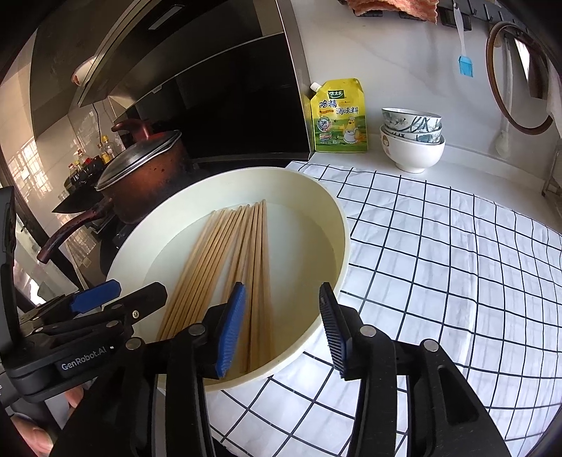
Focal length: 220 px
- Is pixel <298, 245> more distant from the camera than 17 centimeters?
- yep
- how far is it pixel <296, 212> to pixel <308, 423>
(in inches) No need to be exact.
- Somewhere around 10 inches.
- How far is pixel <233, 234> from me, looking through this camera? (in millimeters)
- Roughly 287 millimeters.
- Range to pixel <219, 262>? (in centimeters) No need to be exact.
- Roughly 26 centimeters.
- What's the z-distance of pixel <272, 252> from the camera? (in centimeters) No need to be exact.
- It's 25 centimeters away.
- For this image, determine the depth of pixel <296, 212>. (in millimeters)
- Depth: 292 millimeters.
